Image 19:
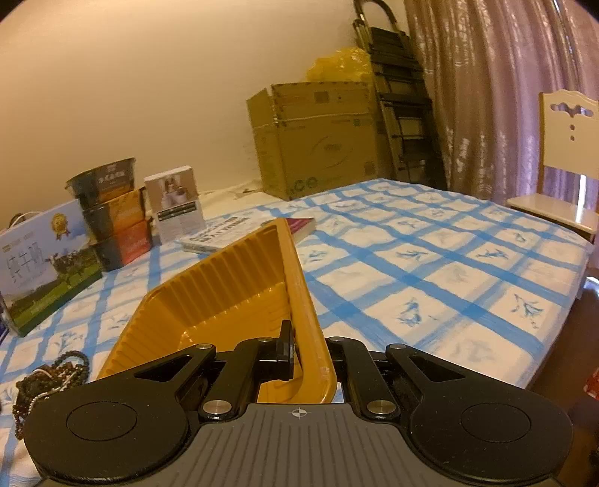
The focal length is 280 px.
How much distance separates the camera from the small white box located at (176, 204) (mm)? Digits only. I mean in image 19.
687
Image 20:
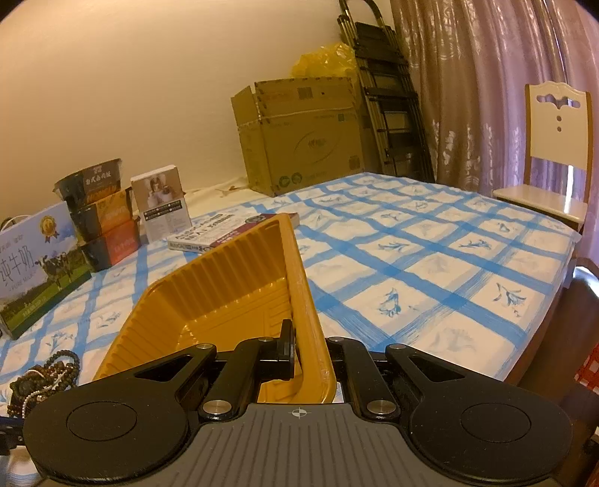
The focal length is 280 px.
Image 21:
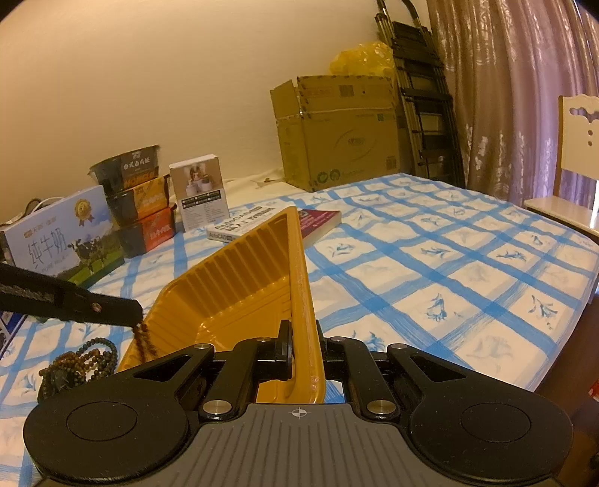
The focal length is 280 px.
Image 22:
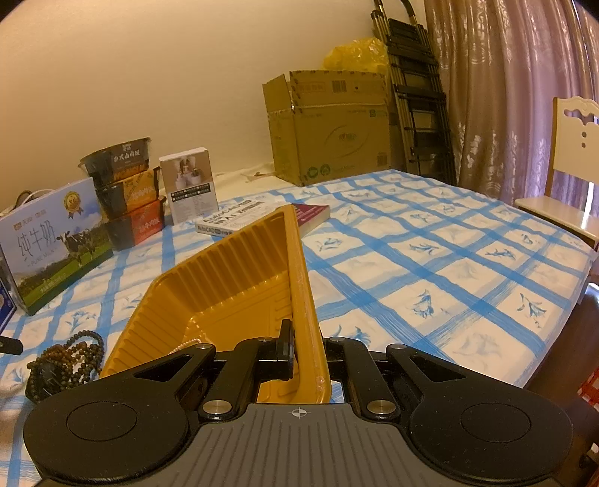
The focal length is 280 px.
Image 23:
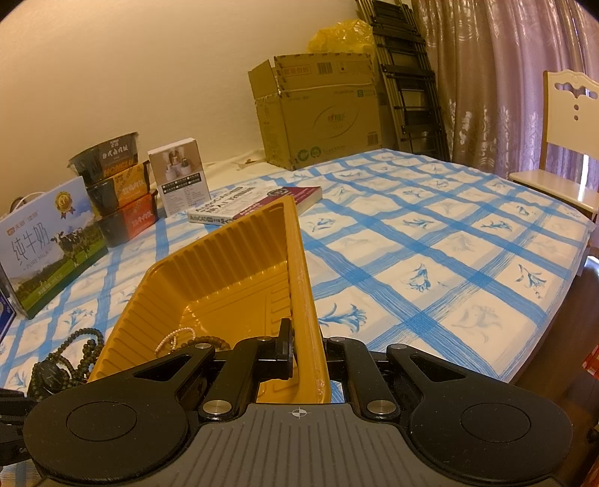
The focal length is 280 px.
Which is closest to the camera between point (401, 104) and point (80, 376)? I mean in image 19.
point (80, 376)
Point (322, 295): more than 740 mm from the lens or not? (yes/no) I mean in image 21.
no
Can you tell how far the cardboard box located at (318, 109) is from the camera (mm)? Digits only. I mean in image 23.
848
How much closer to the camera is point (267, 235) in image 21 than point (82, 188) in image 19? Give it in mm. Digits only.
217
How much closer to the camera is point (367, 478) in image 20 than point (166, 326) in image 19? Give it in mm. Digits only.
259
